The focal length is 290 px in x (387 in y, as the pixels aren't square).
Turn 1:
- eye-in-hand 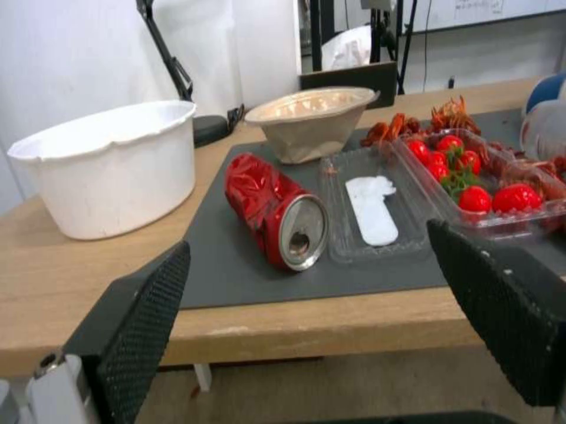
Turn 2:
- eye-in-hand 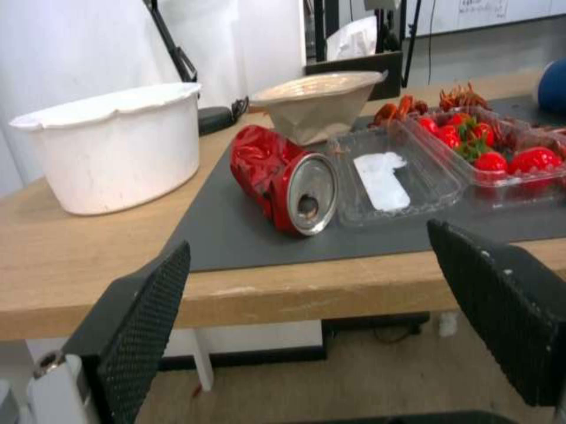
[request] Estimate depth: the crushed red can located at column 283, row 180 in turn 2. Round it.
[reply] 24 centimetres or so.
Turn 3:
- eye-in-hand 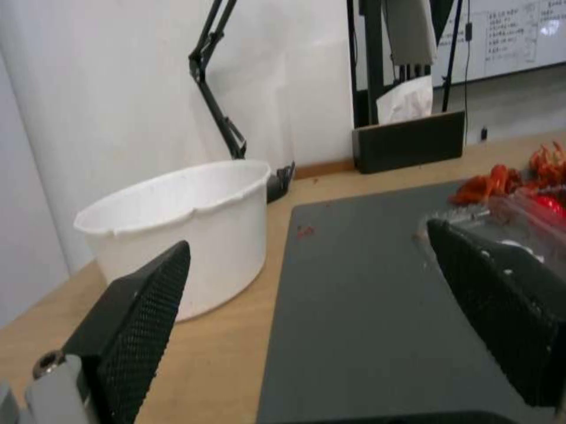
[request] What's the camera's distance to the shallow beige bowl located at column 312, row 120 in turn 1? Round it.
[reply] I'd say 41 centimetres.
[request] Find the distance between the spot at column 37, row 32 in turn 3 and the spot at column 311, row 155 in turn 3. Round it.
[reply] That's roughly 76 centimetres.
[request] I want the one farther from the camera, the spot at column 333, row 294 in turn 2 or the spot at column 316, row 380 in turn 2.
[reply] I'd go with the spot at column 316, row 380 in turn 2.
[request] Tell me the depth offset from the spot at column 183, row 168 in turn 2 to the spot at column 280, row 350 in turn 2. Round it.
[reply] The spot at column 280, row 350 in turn 2 is 72 centimetres farther back.
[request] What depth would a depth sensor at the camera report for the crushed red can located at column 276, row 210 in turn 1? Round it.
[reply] Approximately 25 centimetres.
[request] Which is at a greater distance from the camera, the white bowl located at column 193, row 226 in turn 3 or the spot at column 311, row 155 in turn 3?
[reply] That's the spot at column 311, row 155 in turn 3.
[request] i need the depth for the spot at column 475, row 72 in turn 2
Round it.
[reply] About 260 centimetres.
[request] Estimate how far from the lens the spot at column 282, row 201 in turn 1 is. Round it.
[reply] Looks like 26 centimetres.
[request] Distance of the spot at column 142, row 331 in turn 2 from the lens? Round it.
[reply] It's 9 centimetres away.
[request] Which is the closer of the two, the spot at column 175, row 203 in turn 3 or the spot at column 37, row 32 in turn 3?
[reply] Looks like the spot at column 175, row 203 in turn 3.
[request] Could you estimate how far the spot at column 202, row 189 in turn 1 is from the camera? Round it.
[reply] It's 45 centimetres away.
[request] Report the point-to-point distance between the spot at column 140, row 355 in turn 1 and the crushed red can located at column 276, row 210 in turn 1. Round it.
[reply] 17 centimetres
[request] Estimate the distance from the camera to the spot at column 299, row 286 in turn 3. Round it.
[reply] Roughly 32 centimetres from the viewpoint.
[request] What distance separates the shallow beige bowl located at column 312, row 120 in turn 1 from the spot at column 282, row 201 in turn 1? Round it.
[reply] Estimated: 19 centimetres.
